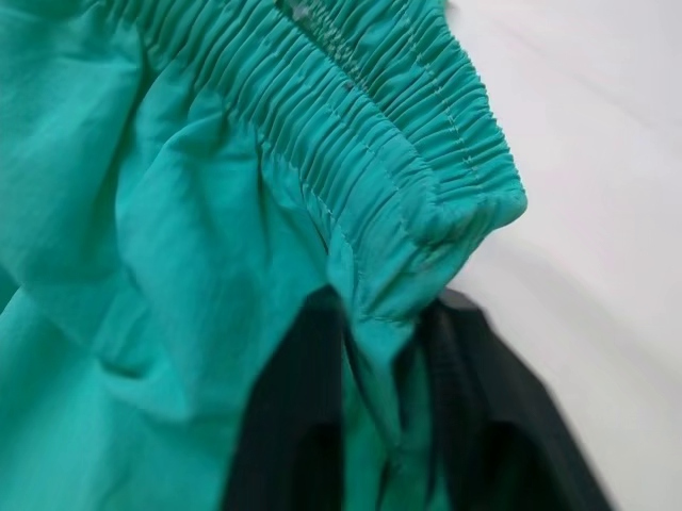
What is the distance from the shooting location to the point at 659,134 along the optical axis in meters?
0.227

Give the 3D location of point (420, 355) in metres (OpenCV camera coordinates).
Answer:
(0.014, 0.017, 0.071)

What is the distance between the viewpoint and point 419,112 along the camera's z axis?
0.085 m

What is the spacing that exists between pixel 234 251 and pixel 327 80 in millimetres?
43

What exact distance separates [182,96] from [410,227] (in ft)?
0.214

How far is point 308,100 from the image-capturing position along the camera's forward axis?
9.2 cm

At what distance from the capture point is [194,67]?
0.099m

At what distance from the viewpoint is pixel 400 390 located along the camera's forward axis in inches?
2.97

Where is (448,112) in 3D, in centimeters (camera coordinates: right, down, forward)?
(2.2, -2.8, 8.3)

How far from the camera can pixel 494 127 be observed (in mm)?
80

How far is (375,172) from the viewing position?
3.33 inches

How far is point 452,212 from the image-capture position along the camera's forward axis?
0.072m

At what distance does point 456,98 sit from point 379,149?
0.018 metres

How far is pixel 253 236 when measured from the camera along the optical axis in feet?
0.326

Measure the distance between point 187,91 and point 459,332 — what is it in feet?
0.272

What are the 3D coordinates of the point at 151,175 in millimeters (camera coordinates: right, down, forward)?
(-41, -18, 94)

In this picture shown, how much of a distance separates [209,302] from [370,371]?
36mm

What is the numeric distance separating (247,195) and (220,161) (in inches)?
0.42

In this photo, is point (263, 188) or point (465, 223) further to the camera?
point (263, 188)
